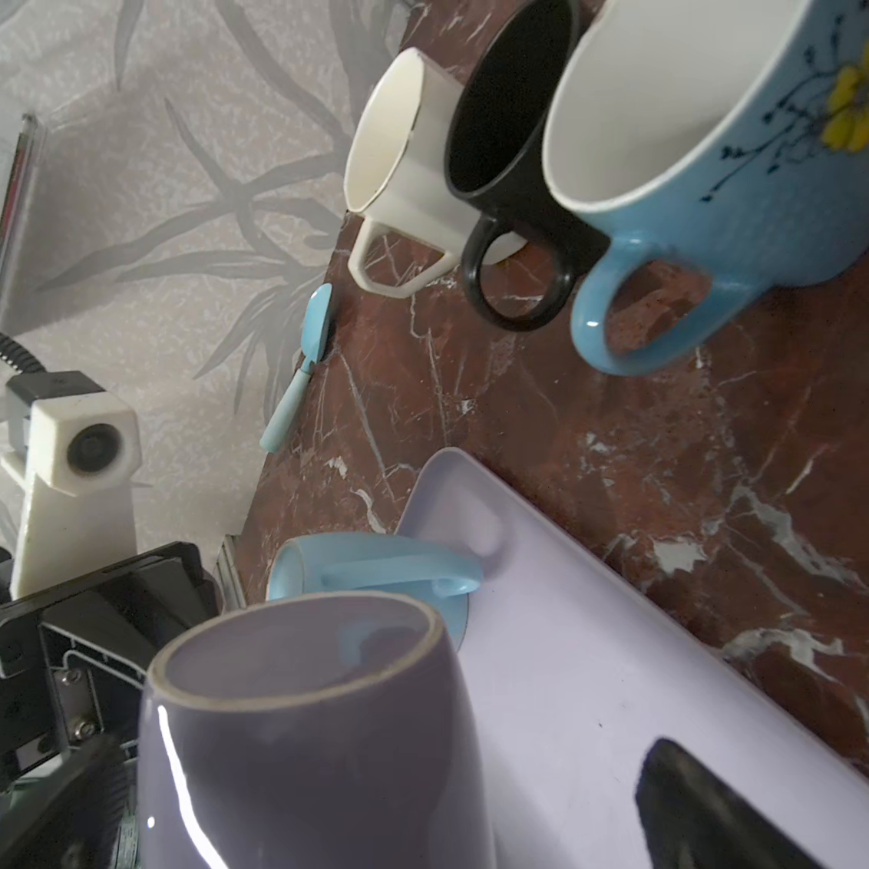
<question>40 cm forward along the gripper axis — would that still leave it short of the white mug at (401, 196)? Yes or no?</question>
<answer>no</answer>
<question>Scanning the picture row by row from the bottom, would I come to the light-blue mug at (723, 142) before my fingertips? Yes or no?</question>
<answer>no</answer>
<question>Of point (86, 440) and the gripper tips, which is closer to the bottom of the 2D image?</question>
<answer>the gripper tips</answer>
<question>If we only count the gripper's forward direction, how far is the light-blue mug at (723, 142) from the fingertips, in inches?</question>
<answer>3.5 in</answer>
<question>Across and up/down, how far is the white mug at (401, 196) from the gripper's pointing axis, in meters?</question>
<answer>0.019 m right, then 0.082 m up</answer>
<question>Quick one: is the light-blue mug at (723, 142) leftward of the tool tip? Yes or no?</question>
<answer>no</answer>
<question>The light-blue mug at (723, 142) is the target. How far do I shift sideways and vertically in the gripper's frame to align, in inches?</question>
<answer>3.6 in right, then 3.8 in up</answer>
